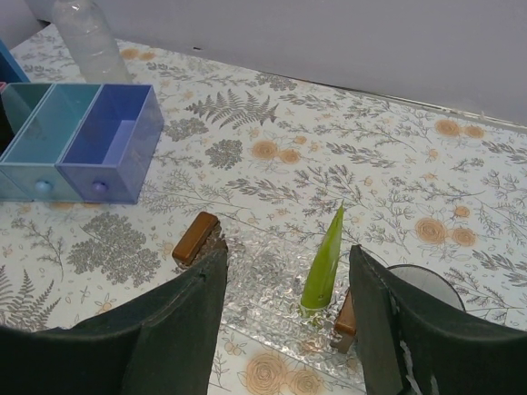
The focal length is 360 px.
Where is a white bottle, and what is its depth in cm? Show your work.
Location: (79, 20)
Opposite edges: (68, 48), (108, 27)
Span in the image = sqrt((108 - 68)^2 + (48 - 27)^2) = 45 px
True span ≈ 6.3 cm
Distance = focal length * true span / span in the image = 360 * 6.3 / 45 = 50.4 cm
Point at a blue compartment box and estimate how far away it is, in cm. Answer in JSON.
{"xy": [84, 143], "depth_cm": 47.3}
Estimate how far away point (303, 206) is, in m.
0.480
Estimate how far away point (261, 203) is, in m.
0.483
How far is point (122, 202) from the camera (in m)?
0.484
